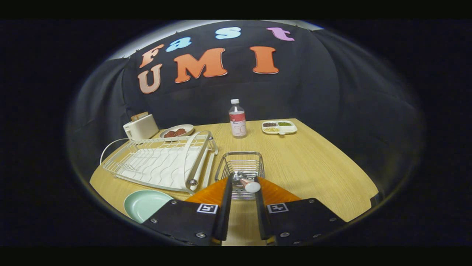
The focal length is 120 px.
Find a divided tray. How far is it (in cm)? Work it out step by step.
Pixel: (279, 126)
Edge pixels: (261, 127), (297, 127)
Apparent size = 297 - 261 = 36 px
Actual size ~ 16.6 cm
Depth = focal length * actual size / apparent size = 120 * 16.6 / 36 = 55.3 cm
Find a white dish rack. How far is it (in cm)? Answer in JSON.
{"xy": [162, 162], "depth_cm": 34.6}
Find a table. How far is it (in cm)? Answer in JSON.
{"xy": [313, 166], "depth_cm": 29.3}
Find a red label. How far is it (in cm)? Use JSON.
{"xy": [237, 118], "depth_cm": 45.0}
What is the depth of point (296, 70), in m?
0.598
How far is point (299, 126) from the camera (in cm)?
52.3
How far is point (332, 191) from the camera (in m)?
0.192
